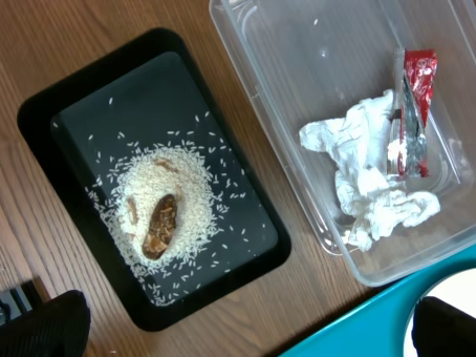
Determine the displacement, expressed in the gripper frame, that brings the fingertips to the black tray at <138, 95>. (in centimetres) A rough figure will do. Just the number. Use signs: + is right and down and forward. Answer: -12, 0, 31
